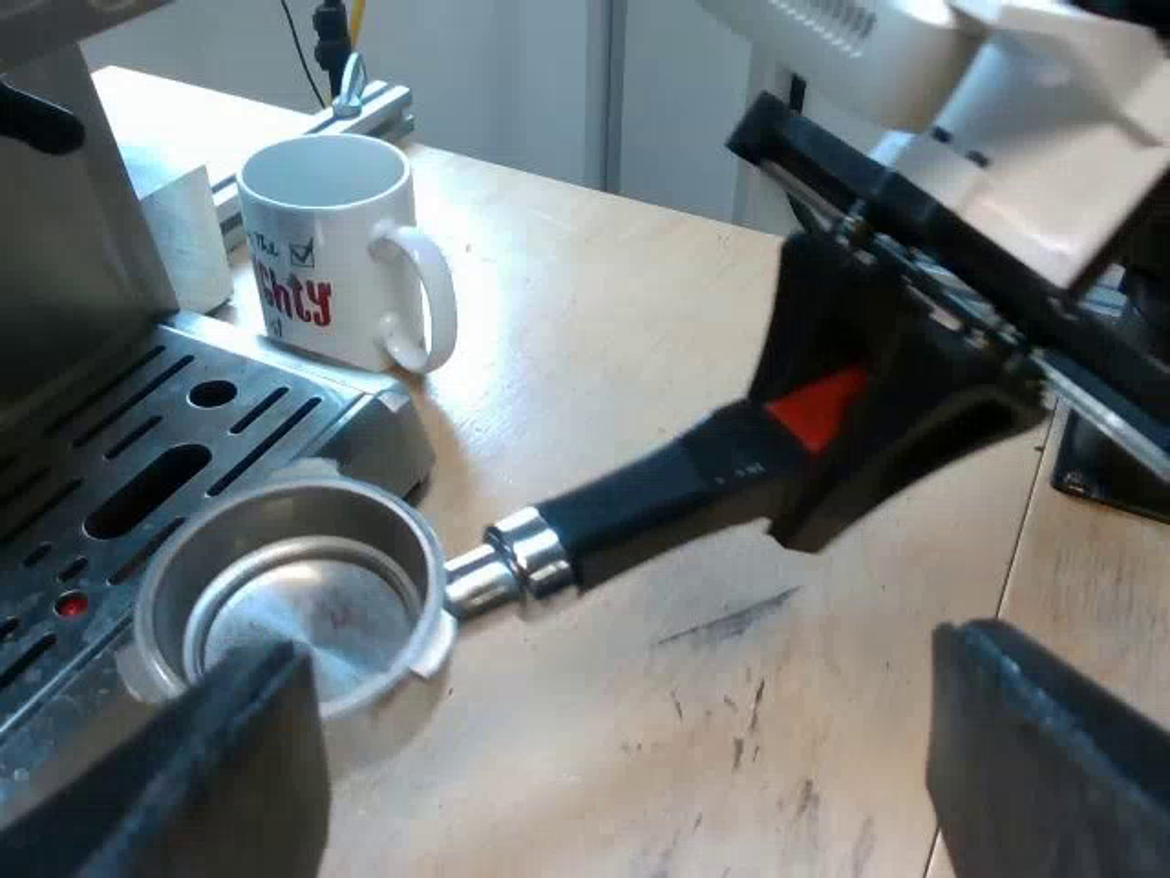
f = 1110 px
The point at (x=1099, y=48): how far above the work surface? Approximately 25.5 centimetres.
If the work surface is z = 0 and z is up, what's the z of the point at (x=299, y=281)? Approximately 5.5 centimetres.
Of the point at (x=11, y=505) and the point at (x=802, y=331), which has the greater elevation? The point at (x=802, y=331).
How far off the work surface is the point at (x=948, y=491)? Approximately 0.0 centimetres.
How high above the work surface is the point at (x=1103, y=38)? Approximately 25.7 centimetres.
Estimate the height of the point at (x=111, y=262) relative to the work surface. Approximately 9.0 centimetres.
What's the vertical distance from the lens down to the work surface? Approximately 33.4 centimetres.
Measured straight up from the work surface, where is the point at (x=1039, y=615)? Approximately 0.0 centimetres.
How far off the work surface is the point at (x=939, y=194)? Approximately 21.9 centimetres.
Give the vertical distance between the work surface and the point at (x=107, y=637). Approximately 5.6 centimetres.
